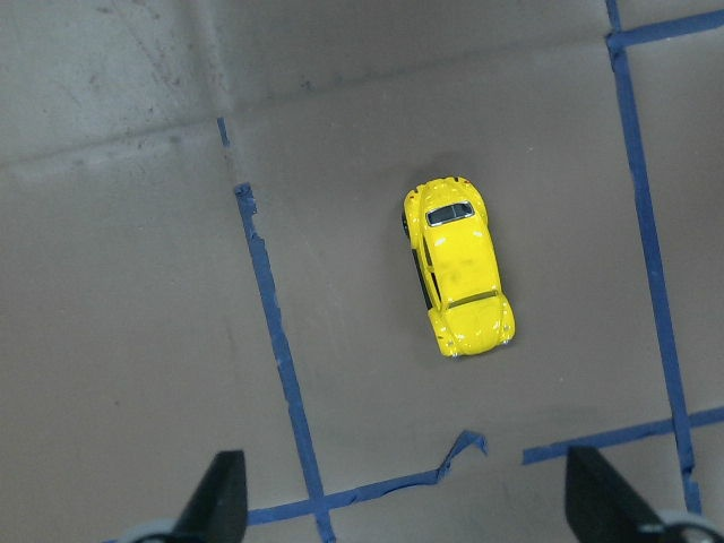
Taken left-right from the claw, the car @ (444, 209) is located 0.032 m right.
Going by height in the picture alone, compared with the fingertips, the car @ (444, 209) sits higher.
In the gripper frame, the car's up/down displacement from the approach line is 0.080 m up.
